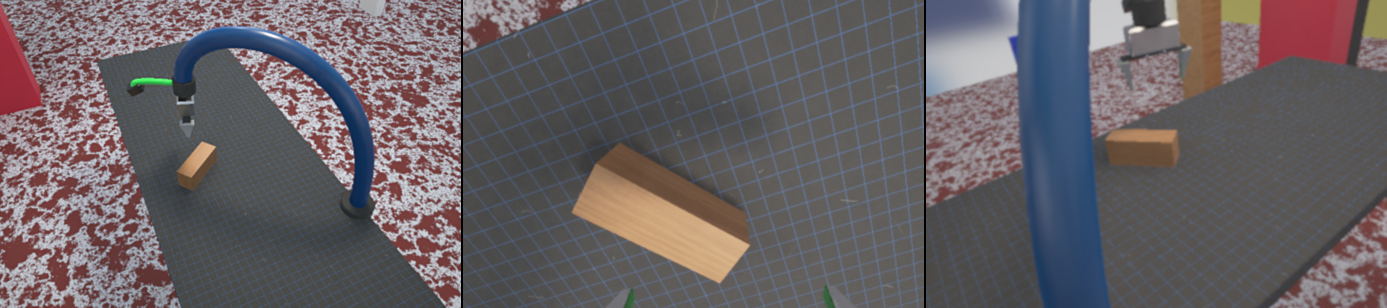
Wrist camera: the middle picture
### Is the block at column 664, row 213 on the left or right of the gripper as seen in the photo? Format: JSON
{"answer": "left"}

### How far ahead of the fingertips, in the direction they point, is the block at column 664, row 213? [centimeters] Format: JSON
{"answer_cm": 8.8}

